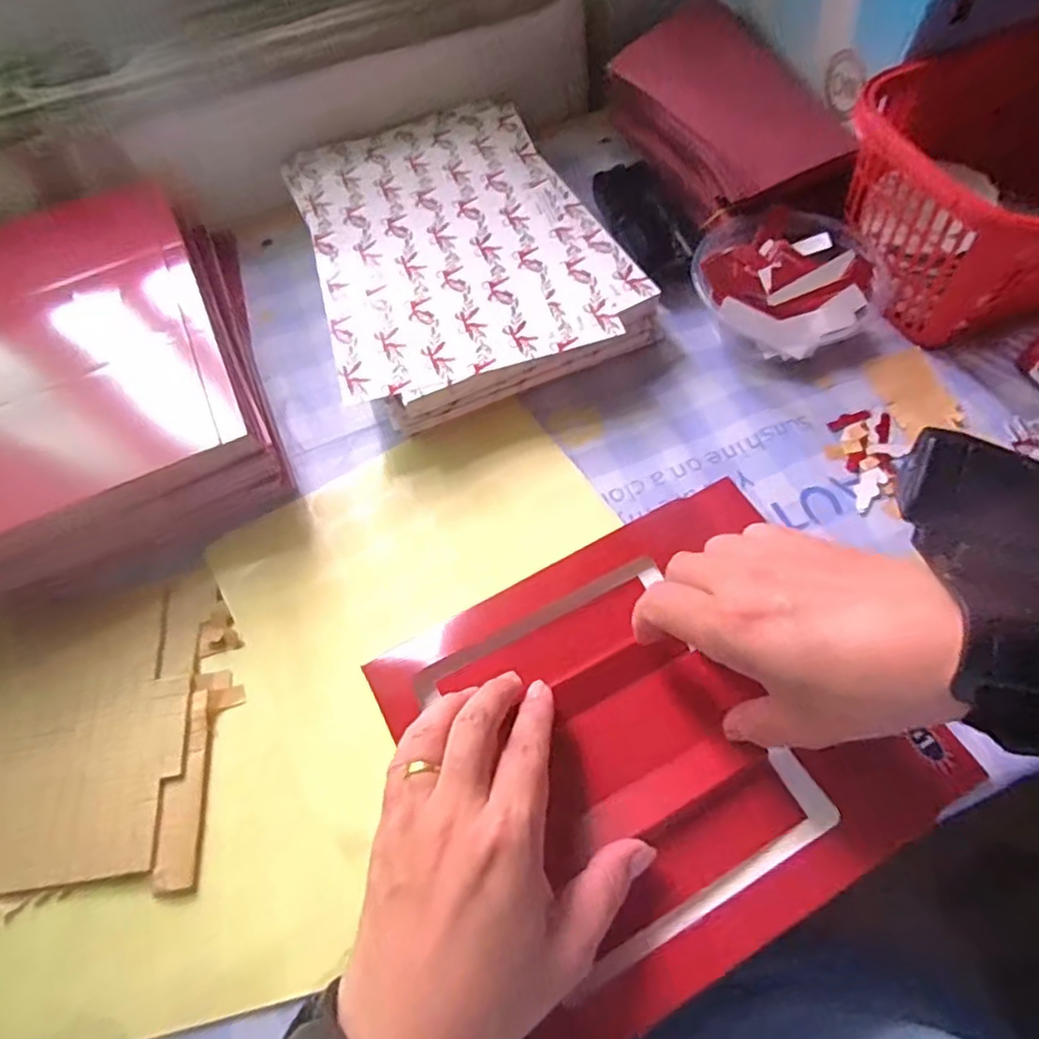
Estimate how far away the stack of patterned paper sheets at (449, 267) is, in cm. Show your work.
Edge pixels: (340, 391), (657, 288)
True size ≈ 24.0 cm
Size in the image = √((657 − 340)² + (391 − 288)²) = 333 px
Focal length ≈ 650 px
Depth = focal length × true size / size in the image = 650 × 24.0 / 333 = 46.8 cm
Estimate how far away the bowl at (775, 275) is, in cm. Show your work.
Edge pixels: (692, 281), (880, 281)
True size ≈ 12.4 cm
Size in the image = 880 − 692 = 188 px
Depth = focal length × true size / size in the image = 650 × 12.4 / 188 = 42.9 cm
